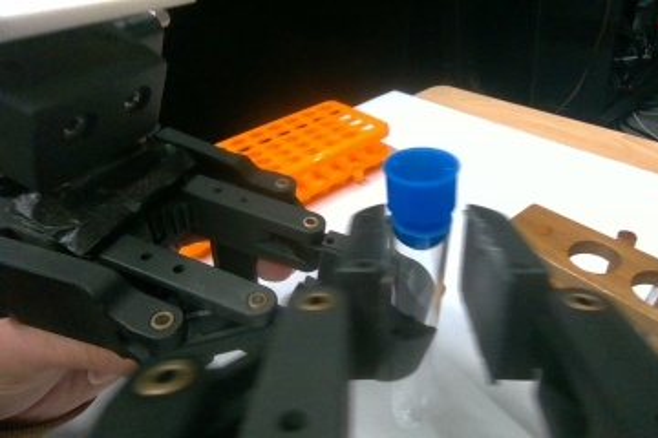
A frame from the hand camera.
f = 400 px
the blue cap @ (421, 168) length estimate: 2.0 cm
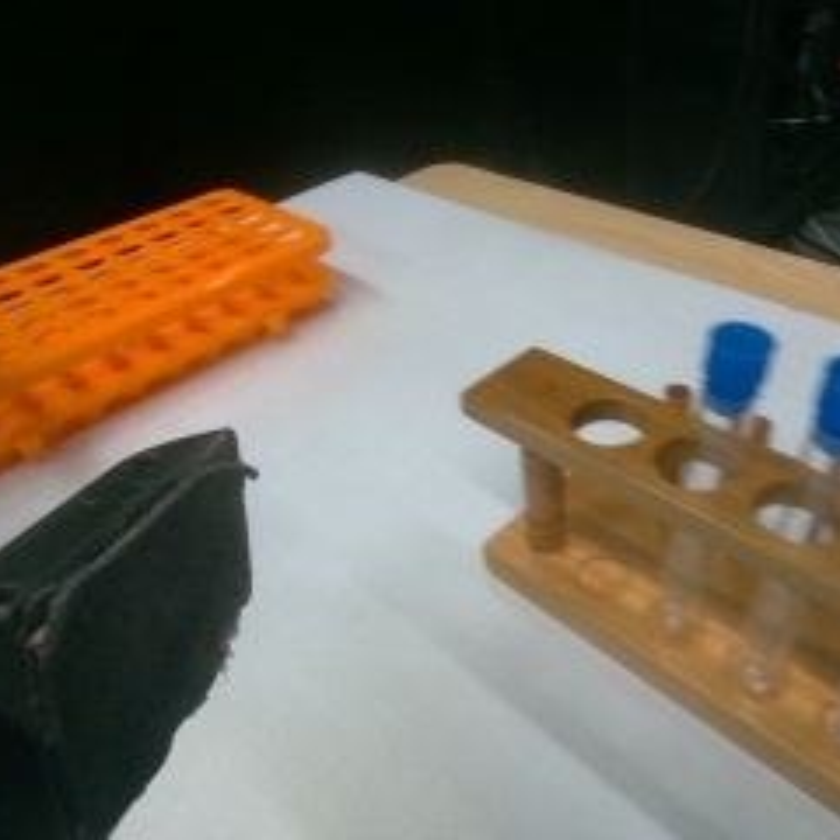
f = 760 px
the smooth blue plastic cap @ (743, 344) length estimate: 2.2 cm
